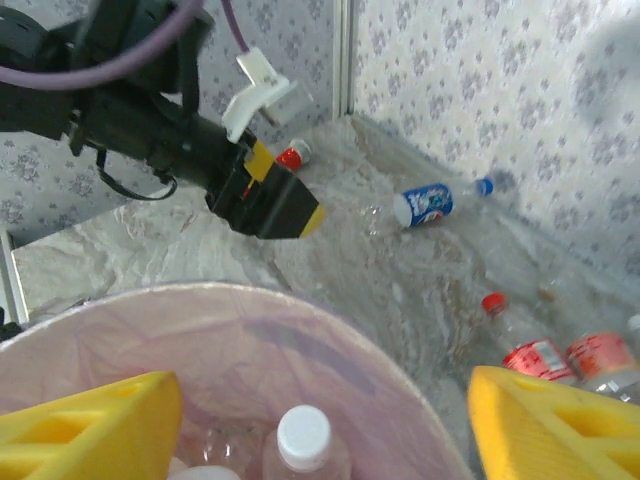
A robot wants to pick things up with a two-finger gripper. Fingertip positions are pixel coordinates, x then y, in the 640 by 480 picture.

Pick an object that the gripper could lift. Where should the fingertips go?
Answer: [[468, 311], [513, 312]]

